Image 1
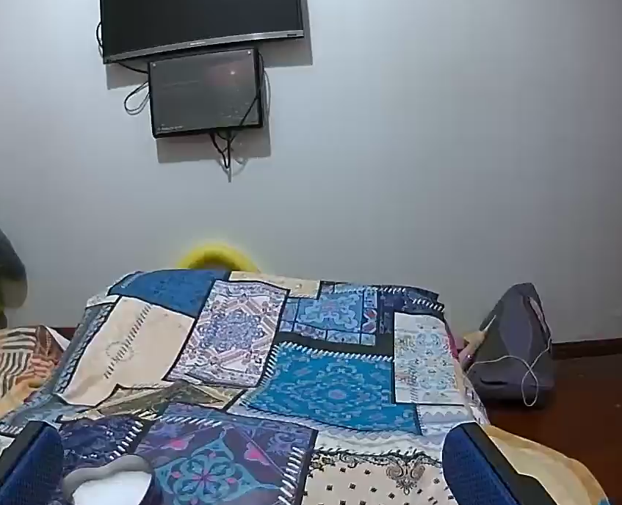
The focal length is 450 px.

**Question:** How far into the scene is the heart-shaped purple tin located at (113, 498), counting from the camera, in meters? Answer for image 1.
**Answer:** Around 0.36 m.

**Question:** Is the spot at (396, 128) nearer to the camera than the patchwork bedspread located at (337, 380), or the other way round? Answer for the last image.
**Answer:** The patchwork bedspread located at (337, 380).

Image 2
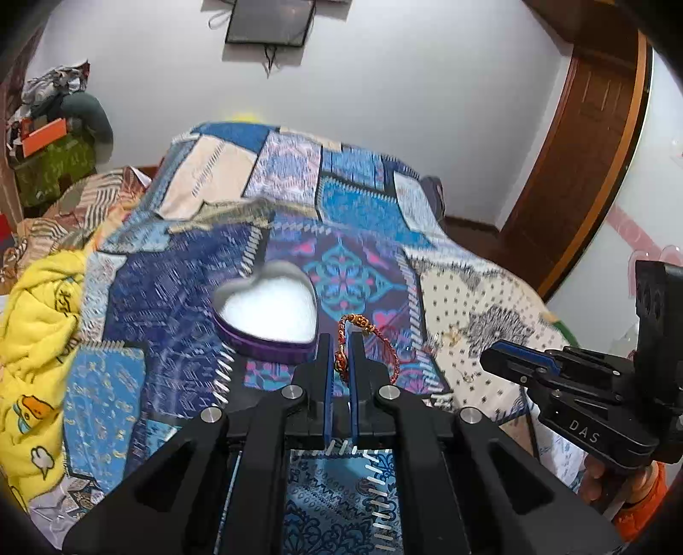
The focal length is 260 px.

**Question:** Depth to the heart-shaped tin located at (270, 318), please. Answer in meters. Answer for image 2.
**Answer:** Around 0.22 m.

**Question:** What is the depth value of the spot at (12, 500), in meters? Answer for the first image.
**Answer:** Around 0.07 m.

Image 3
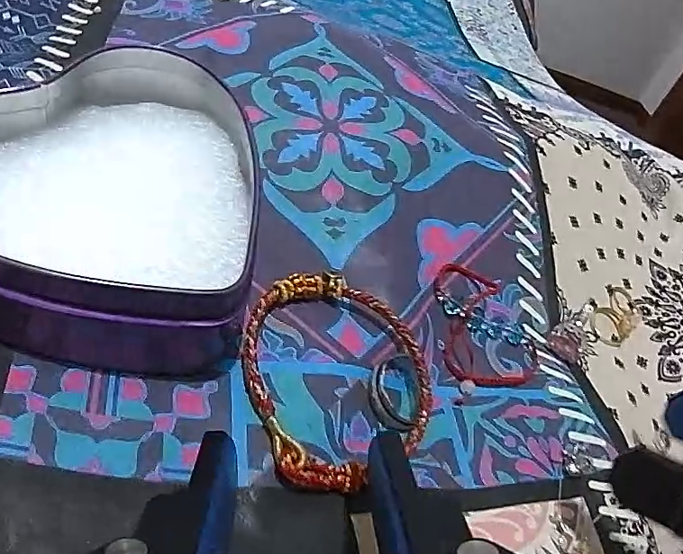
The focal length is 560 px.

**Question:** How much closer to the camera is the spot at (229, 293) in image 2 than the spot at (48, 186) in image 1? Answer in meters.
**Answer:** 1.39 m.

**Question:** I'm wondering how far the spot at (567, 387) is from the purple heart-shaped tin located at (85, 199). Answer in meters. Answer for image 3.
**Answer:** Around 0.17 m.

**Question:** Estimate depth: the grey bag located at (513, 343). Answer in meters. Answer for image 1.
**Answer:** Around 1.48 m.

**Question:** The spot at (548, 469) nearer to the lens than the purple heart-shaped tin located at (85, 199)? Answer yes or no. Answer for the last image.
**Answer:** No.

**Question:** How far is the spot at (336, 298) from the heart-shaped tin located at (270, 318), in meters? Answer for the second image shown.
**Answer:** Around 0.09 m.

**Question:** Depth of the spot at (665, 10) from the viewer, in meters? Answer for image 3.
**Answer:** Around 1.63 m.

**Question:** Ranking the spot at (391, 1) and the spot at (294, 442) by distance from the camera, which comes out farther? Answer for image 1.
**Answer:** The spot at (391, 1).

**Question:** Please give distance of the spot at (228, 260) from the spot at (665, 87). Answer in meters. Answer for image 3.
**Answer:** Around 2.32 m.

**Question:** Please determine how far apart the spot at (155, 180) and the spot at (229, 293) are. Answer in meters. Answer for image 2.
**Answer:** Around 0.44 m.

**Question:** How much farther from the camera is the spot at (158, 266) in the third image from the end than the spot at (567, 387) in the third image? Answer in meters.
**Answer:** 1.51 m.

